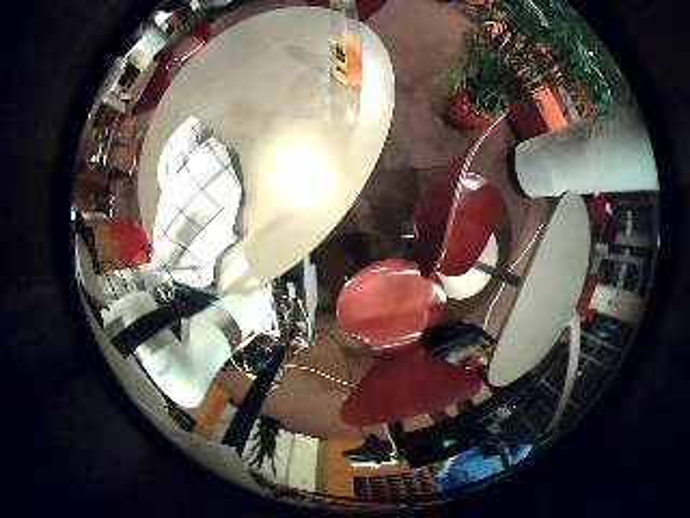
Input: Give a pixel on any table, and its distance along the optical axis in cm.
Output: 311,98, 26.4 cm
